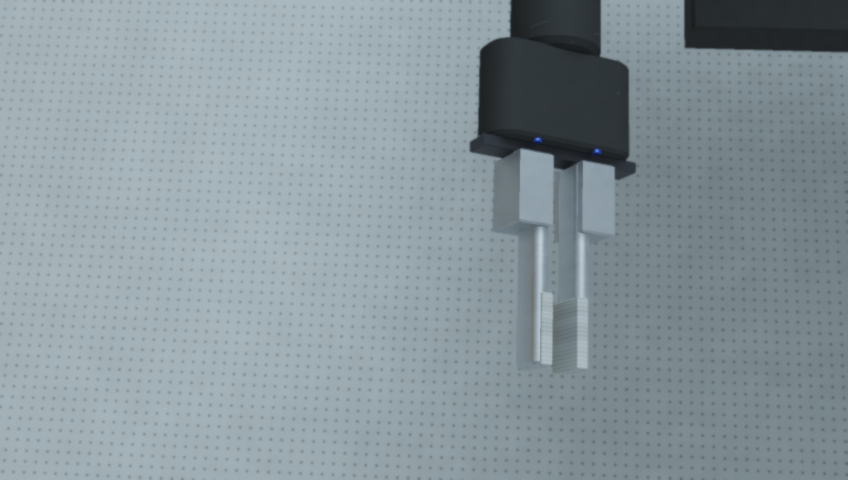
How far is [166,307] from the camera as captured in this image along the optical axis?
4.405 feet

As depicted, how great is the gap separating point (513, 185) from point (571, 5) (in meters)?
0.096

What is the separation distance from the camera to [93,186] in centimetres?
138.1

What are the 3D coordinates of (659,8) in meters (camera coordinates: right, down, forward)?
(0.260, -0.255, 1.408)

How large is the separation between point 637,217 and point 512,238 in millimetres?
134

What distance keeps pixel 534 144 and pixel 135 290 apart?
81.8 centimetres

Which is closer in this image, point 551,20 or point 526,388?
point 551,20

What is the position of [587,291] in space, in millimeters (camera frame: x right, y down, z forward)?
(79, 25, 614)

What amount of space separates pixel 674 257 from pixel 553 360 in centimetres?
74.3

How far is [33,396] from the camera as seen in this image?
132.4 centimetres

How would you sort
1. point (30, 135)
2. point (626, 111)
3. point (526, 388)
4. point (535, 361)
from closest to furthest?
point (535, 361) → point (626, 111) → point (526, 388) → point (30, 135)

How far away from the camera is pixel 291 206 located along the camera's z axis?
1.366 metres

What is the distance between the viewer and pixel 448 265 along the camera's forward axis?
1.342m

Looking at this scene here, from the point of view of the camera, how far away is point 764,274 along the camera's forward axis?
1326 mm

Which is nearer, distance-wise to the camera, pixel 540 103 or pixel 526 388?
pixel 540 103

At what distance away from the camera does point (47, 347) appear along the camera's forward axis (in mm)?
1337

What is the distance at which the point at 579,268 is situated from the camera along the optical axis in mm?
615

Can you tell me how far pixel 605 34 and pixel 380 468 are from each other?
0.530 m

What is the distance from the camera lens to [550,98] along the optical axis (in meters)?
0.620

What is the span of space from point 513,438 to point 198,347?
0.340 m

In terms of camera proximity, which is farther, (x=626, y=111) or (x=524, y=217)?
(x=626, y=111)

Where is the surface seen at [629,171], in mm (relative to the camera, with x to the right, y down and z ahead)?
(104, -35, 643)

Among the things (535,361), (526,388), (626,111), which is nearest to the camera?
(535,361)
